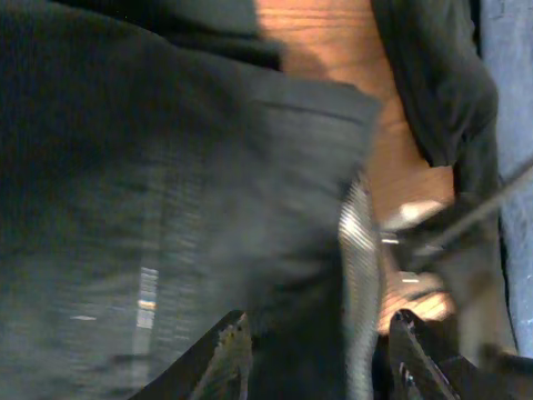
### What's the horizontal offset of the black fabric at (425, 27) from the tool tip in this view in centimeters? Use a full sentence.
Centering the tool tip on the black fabric at (425, 27) calls for a sideways translation of 8.0 centimetres to the right.

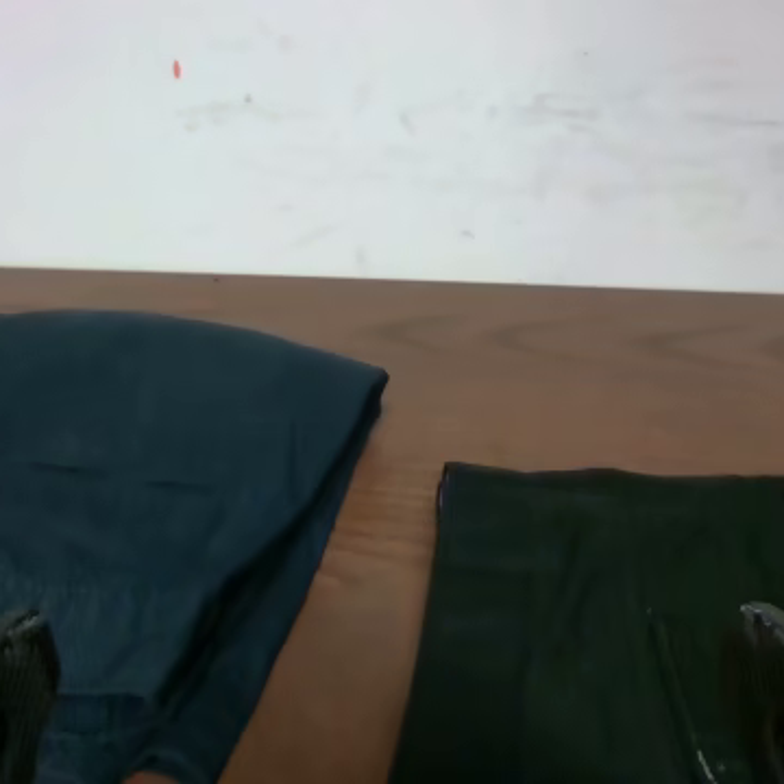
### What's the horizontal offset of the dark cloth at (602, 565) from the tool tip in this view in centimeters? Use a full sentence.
Centering the tool tip on the dark cloth at (602, 565) calls for a sideways translation of 9.4 centimetres to the right.

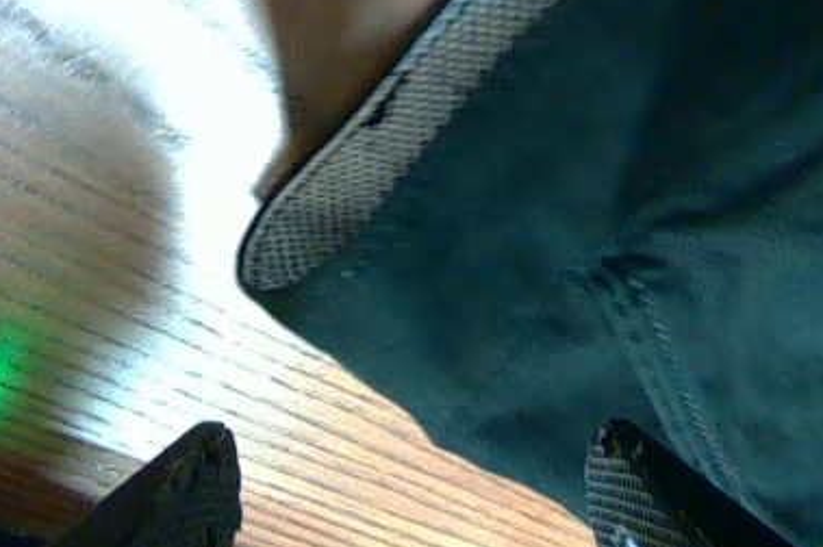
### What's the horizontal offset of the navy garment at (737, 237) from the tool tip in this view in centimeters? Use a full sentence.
Centering the tool tip on the navy garment at (737, 237) calls for a sideways translation of 6.0 centimetres to the right.

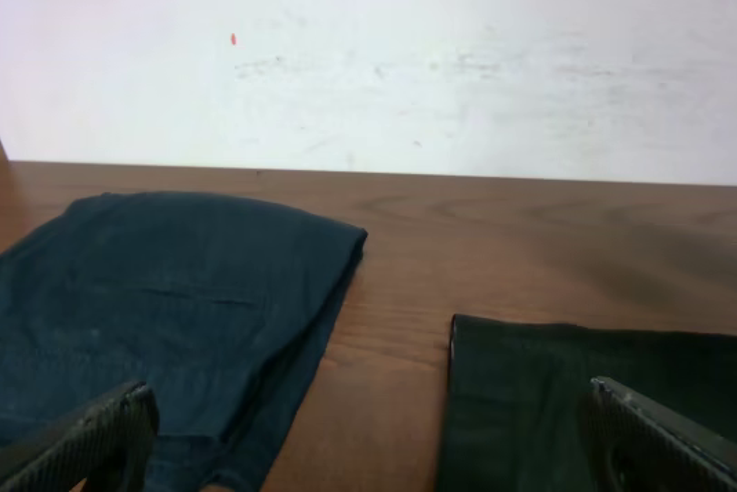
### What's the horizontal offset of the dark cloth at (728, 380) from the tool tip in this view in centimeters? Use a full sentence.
Centering the tool tip on the dark cloth at (728, 380) calls for a sideways translation of 24.2 centimetres to the right.

